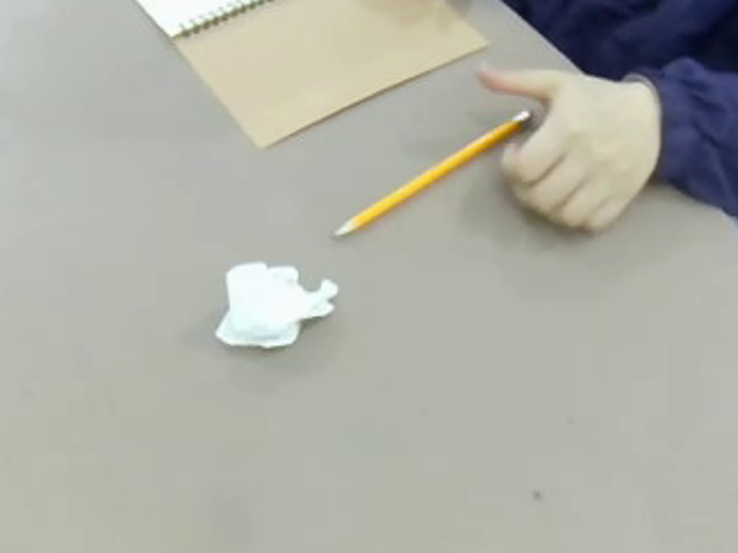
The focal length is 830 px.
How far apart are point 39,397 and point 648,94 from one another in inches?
17.38

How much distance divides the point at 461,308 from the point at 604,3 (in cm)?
33.4

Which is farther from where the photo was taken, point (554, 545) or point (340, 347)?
point (340, 347)

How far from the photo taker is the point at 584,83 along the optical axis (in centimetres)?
53.5

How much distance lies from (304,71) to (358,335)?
0.227 metres

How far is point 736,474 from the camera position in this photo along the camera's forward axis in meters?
0.462

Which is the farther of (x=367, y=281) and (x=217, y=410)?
(x=367, y=281)

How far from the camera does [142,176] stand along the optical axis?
0.557 m

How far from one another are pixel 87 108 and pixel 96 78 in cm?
3.1

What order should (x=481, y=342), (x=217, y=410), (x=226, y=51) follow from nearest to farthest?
(x=217, y=410)
(x=481, y=342)
(x=226, y=51)

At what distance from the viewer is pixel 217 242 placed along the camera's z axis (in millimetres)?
530

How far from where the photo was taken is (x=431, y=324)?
505 millimetres

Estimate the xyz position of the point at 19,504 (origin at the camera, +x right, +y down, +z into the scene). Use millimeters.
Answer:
(-202, 126, 434)

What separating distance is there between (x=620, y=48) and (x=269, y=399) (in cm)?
43.7

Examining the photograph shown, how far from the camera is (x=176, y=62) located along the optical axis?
617mm

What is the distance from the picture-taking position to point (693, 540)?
43.9 cm

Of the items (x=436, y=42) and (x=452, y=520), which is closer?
(x=452, y=520)

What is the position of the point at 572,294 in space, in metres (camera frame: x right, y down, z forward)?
(0.130, 0.010, 0.522)

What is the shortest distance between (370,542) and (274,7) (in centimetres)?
43.2

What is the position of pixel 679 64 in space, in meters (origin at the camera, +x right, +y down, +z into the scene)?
(0.220, -0.157, 0.556)

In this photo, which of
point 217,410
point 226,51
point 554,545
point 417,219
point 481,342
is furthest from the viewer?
point 226,51

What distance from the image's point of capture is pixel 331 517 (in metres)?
0.439

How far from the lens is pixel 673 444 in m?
0.470
